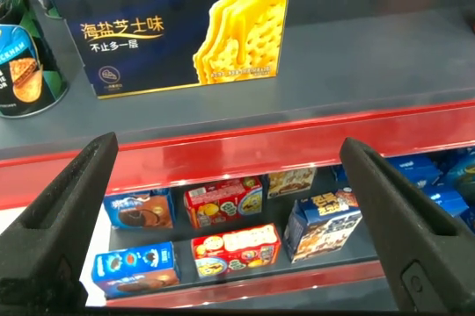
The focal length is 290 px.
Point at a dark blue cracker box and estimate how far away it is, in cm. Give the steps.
Position in the image: (136, 270)
Opposite edges: (92, 277), (176, 264)
Span in pixels = sqrt((176 - 92)^2 + (277 - 264)^2) = 85 px
True span ≈ 11.9 cm
Distance from the camera = focal length * true span / span in pixels = 290 * 11.9 / 85 = 40.6 cm
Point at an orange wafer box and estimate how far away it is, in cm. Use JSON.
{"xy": [230, 251], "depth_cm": 41.8}
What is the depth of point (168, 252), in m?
0.42
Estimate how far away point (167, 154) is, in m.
0.19
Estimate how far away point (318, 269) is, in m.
0.47
